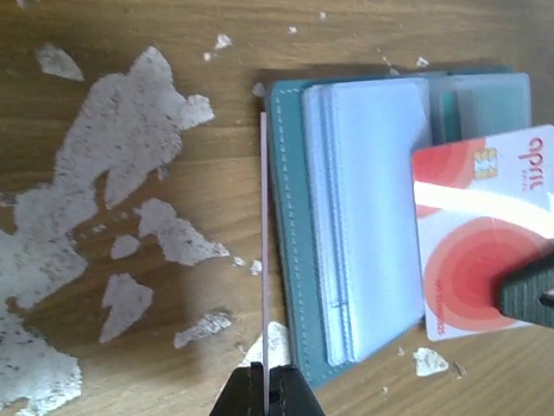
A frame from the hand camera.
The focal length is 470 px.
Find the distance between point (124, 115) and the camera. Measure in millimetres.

121 millimetres.

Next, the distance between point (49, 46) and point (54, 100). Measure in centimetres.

1.2 centimetres.

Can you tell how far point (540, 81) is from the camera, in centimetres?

26.5 centimetres.

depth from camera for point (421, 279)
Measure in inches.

7.5 inches.

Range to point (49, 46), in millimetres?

109 millimetres.

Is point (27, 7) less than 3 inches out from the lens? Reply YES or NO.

NO.

